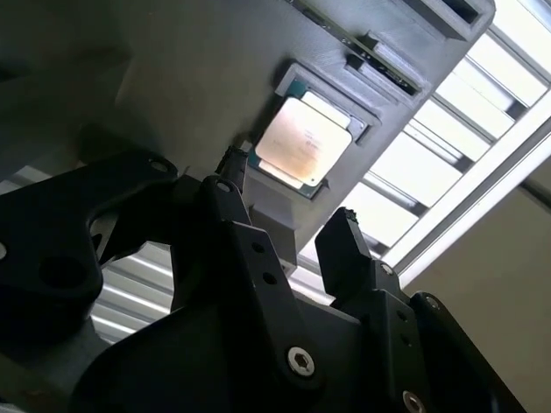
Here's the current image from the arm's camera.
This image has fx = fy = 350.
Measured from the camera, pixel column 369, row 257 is 12.4cm away.
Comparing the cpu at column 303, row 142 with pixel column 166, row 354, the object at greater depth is the cpu at column 303, row 142.
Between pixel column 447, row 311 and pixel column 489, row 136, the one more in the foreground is pixel column 447, row 311.
